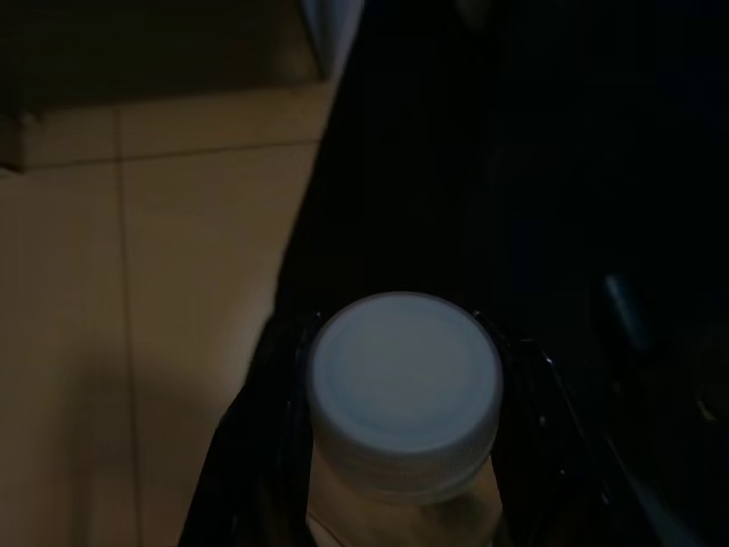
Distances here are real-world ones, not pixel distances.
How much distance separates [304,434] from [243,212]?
27.57 inches

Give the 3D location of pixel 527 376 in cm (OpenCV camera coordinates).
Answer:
(2.8, 1.7, 7.8)

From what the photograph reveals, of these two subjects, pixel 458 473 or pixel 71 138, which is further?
pixel 71 138

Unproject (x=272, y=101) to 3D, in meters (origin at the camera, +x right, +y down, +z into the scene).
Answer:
(-0.150, -0.290, 0.748)

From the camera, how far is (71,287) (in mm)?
764

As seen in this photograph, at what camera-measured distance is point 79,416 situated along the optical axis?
782 mm

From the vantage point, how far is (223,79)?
0.750 metres

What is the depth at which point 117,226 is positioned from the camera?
760 millimetres

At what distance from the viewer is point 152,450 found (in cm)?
78.1

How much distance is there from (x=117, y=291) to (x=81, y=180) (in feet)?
0.640

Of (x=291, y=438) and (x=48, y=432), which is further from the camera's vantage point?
(x=48, y=432)

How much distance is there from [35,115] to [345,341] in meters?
0.918

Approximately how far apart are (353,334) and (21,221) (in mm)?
895

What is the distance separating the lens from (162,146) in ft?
2.475

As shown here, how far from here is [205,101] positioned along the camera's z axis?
749 millimetres

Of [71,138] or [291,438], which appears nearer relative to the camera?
[291,438]

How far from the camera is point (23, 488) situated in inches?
30.71
